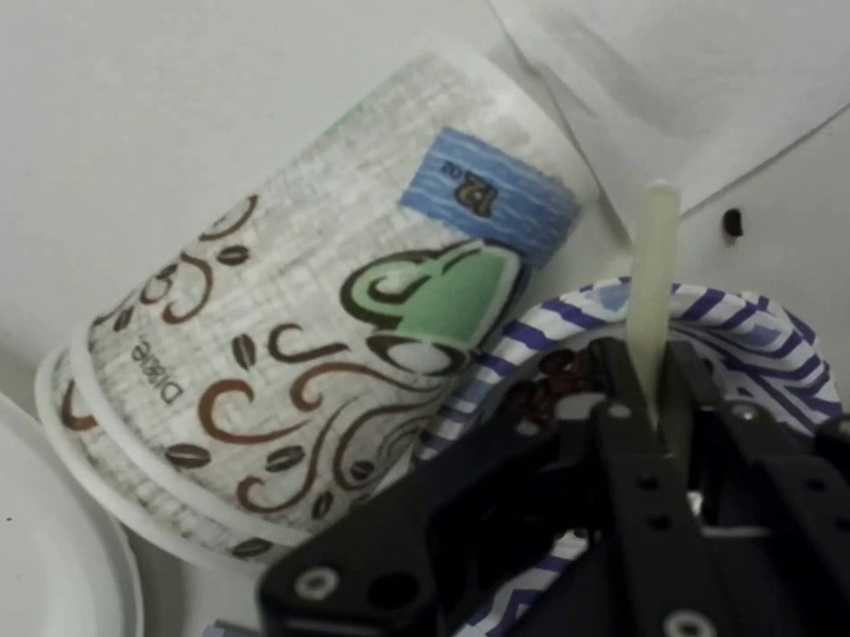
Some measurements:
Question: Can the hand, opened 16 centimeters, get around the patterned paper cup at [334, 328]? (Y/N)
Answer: Y

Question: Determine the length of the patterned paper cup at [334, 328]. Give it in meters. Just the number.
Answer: 0.115

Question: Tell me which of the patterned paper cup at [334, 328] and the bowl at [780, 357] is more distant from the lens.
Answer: bowl

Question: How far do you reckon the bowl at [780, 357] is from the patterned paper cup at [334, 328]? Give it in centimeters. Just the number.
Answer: 14.0

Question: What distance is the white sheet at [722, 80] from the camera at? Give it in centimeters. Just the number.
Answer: 20.9

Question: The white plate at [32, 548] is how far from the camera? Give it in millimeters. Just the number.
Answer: 224

